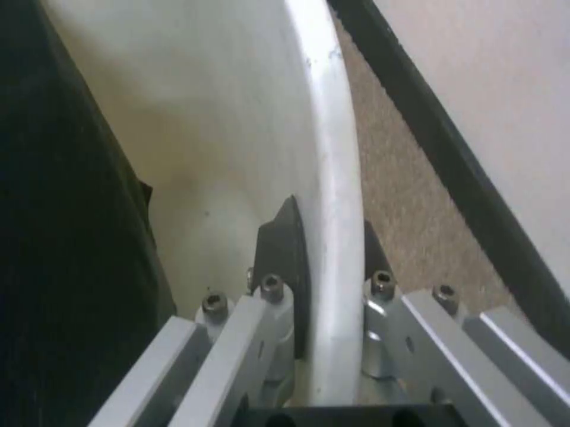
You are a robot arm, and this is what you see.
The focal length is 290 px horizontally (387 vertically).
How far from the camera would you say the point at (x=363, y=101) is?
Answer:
39.3 centimetres
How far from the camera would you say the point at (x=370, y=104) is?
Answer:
39.2 centimetres
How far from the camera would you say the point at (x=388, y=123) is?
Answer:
38.7 centimetres
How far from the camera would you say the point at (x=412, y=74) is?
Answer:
35.0 centimetres
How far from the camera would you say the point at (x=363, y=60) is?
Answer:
40.1 centimetres
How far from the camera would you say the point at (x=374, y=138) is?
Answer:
38.4 centimetres
